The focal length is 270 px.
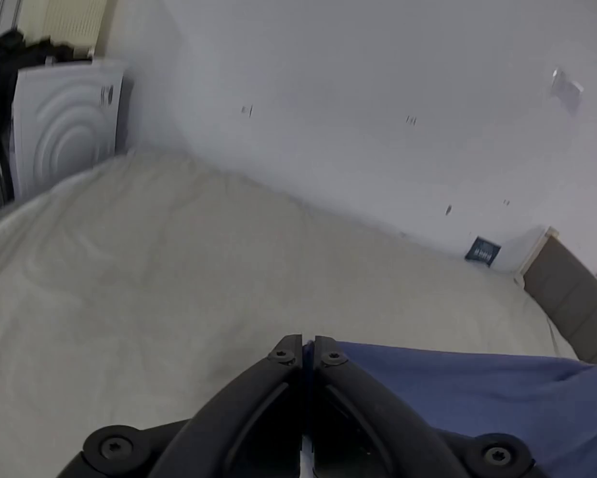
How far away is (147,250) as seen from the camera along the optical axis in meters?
0.58

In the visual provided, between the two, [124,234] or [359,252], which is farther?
[359,252]

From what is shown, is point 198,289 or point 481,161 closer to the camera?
point 198,289

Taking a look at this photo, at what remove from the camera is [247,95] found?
3.298 feet

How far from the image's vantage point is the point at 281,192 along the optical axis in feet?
3.59

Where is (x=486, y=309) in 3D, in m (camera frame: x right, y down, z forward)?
(0.680, 0.270, 0.828)

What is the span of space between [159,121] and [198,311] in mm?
1023

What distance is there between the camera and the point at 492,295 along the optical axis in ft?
3.03

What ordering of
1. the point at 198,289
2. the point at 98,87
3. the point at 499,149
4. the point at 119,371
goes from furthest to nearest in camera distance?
the point at 499,149 → the point at 98,87 → the point at 198,289 → the point at 119,371

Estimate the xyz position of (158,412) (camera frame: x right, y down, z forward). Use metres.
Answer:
(-0.213, 0.264, 0.329)

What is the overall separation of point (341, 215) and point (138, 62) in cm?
119.7

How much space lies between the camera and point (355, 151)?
1.05 meters

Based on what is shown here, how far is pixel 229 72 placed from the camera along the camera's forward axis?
96.5 centimetres

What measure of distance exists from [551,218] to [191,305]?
1623 mm

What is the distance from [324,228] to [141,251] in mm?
603

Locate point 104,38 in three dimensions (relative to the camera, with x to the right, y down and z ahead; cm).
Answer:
(-102.1, -99.2, 91.5)

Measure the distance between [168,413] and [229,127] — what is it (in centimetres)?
105.3

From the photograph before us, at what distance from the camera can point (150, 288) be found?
50.5 centimetres

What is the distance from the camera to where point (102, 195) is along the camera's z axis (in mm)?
668

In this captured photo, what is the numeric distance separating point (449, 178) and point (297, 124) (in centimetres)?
69.0

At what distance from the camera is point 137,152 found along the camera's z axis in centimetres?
94.1

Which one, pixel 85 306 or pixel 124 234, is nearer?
pixel 85 306

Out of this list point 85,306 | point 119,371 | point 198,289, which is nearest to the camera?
point 119,371
